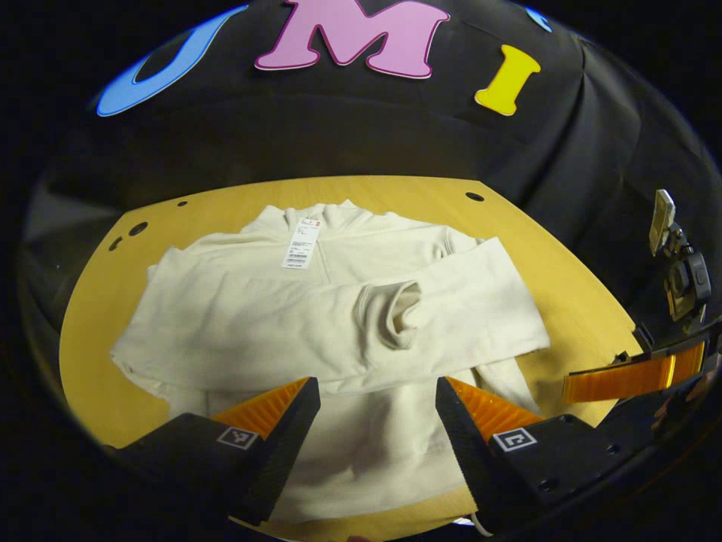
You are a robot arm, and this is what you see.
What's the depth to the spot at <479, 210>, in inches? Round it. roughly 21 in
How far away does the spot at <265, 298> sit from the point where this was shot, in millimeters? roughly 255 mm
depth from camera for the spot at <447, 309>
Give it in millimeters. roughly 272 mm
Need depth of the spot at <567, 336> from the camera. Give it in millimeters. roughly 239 mm
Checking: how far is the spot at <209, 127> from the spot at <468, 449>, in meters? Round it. roughly 0.63 m
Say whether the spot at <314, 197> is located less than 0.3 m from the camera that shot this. nope
